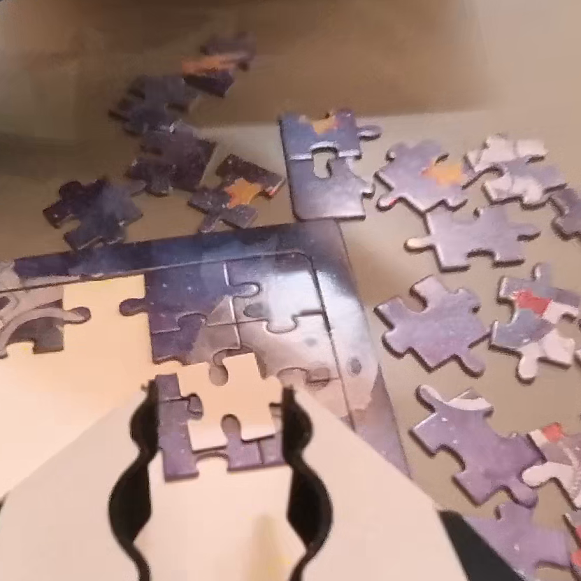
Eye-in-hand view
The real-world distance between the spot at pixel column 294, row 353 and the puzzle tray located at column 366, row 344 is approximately 2.5 cm.
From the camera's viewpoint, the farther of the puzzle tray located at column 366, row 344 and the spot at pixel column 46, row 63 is the spot at pixel column 46, row 63.
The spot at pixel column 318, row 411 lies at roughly 11.8 cm from the camera.
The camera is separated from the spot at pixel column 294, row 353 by 19.8 cm.
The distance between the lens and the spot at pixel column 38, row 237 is 22.3 cm.
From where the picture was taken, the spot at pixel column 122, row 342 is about 19.7 cm away.
